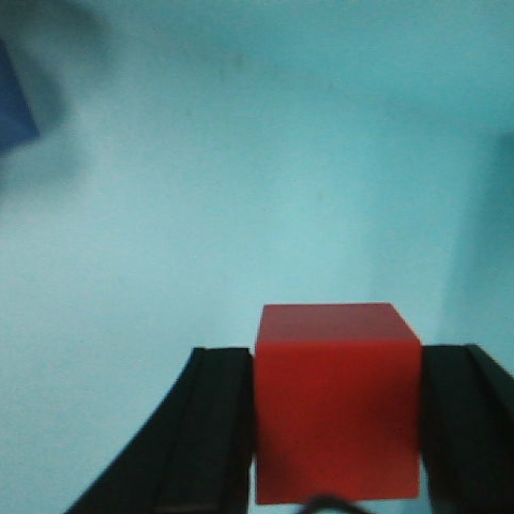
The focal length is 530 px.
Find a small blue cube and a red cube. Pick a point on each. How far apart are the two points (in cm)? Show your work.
Small blue cube: at (13, 125), depth ≈ 16.3 cm
Red cube: at (338, 366), depth ≈ 9.9 cm
Difference across the image ≈ 11.5 cm
Depth difference = 16.3 − 9.9 = 6.4 cm
Total distance = √(difference across the image² + depth difference²) = √(11.5² + 6.4²) = 13.2 cm
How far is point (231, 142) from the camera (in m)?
0.18
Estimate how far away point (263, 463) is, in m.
0.10
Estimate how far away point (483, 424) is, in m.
0.08
